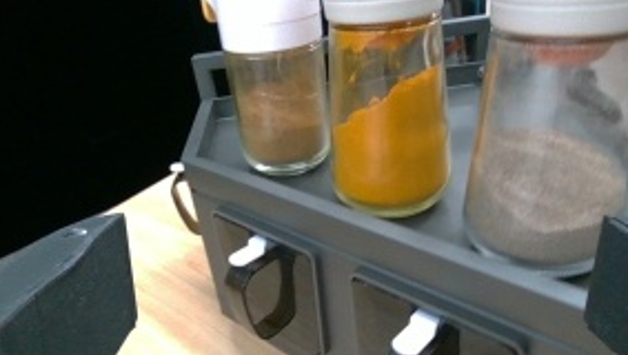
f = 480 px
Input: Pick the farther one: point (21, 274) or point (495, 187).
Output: Point (495, 187) is further away.
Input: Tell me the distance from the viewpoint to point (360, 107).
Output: About 212 millimetres from the camera.
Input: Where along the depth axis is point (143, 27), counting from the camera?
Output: Somewhere near 1214 millimetres.
